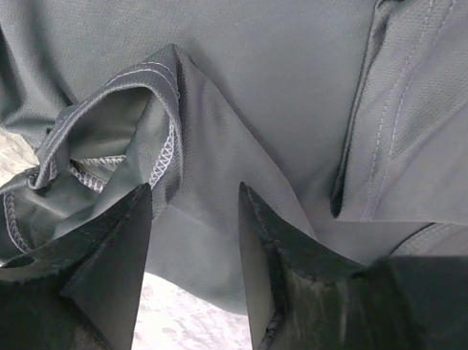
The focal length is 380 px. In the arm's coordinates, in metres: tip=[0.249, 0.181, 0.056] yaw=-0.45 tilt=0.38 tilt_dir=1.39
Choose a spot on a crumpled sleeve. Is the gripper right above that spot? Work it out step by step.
Crumpled sleeve: pixel (99, 153)
Spot straight below the gripper: (202, 153)
Offset right in the picture ≈ -0.054 m
Offset up in the picture ≈ -0.008 m
Picture right, in the arm's axes = (cos(yaw), sin(yaw)) = (cos(-0.45), sin(-0.45)) = (0.900, -0.435)
Picture up, in the arm's axes = (-sin(yaw), cos(yaw)) = (0.435, 0.900)
Move = offset right × picture right + offset up × picture up = -0.054 × (0.900, -0.435) + (-0.008) × (0.435, 0.900) = (-0.052, 0.016) m
Target = tip + move = (0.249, 0.181) + (-0.052, 0.016) = (0.197, 0.197) m
Distance to move = √((-0.052)² + 0.016²) = 0.054 m
Lined up (within 0.02 m)? 0.054 ≥ 0.02, so no
